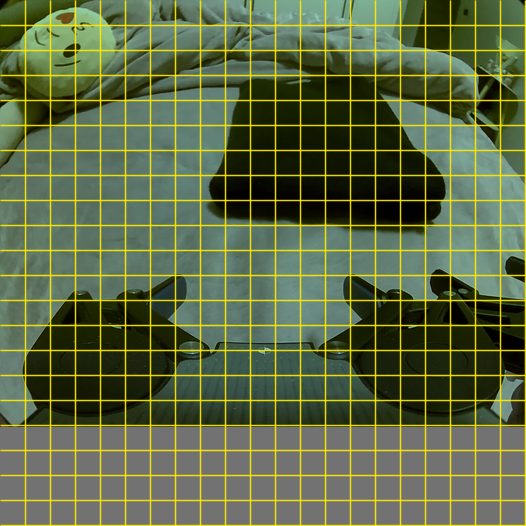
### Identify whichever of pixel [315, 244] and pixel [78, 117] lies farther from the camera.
pixel [78, 117]

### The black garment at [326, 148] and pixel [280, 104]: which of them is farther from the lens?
pixel [280, 104]

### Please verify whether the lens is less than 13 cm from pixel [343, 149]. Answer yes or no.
no

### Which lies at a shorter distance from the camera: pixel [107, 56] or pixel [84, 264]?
pixel [84, 264]

